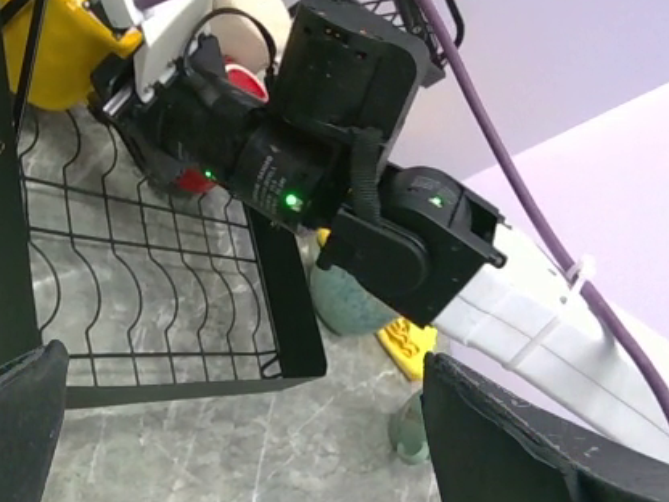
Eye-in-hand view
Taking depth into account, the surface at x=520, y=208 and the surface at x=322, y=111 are 31 inches apart.
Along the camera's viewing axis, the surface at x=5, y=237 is 14 inches out.
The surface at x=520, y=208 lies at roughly 41 inches from the camera.
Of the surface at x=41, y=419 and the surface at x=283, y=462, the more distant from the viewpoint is the surface at x=283, y=462.
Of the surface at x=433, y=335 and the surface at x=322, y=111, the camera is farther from the surface at x=433, y=335.
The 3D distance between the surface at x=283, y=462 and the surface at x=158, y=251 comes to 9 inches.
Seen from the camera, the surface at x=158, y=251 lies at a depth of 20 inches.
